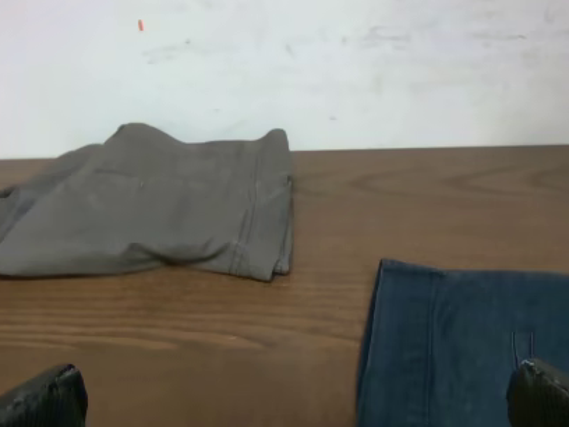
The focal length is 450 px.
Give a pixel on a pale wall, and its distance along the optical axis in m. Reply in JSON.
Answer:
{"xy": [335, 59], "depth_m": 0.538}

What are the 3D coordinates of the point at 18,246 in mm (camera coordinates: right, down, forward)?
(-228, 28, 392)

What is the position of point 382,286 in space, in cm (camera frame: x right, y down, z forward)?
(7.8, 5.8, 35.6)

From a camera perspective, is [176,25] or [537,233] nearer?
[537,233]

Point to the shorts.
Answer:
[545, 352]

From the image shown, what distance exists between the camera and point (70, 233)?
41.0 centimetres

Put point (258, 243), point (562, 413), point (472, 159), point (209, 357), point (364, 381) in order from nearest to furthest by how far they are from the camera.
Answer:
point (562, 413) → point (364, 381) → point (209, 357) → point (258, 243) → point (472, 159)

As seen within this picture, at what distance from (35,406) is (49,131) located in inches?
23.59

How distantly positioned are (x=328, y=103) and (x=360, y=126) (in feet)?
0.17

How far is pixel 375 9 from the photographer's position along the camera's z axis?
0.51 m

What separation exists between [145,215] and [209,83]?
0.21 m

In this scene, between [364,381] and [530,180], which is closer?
[364,381]

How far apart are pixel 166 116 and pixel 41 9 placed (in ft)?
0.58

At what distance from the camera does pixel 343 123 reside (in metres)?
0.58

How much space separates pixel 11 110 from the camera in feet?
1.92

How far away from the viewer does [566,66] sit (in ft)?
1.75

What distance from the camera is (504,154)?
1.862ft

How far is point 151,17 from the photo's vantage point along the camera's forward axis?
0.52m

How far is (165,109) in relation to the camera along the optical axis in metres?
0.57
